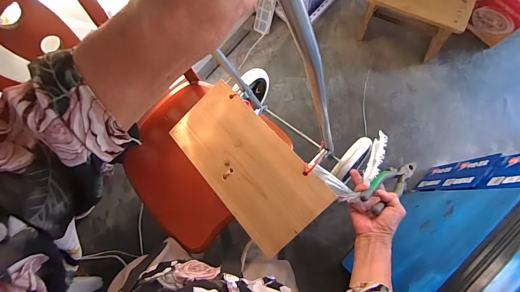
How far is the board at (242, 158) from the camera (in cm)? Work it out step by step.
Edges: (191, 107), (304, 229)
Actual span across the line of sight ≈ 34.0 cm
Span in pixels = √((304 - 191)² + (229 - 107)²) = 166 px
Focal length ≈ 320 px
Distance from the camera = focal length · actual span / span in pixels = 320 · 34.0 / 166 = 65.5 cm
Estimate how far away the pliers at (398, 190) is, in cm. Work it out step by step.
Edges: (371, 207), (415, 168)
Actual span across the line of sight ≈ 11.4 cm
Span in pixels = √((415 - 371)² + (207 - 168)²) = 59 px
Distance from the camera = focal length · actual span / span in pixels = 320 · 11.4 / 59 = 61.8 cm
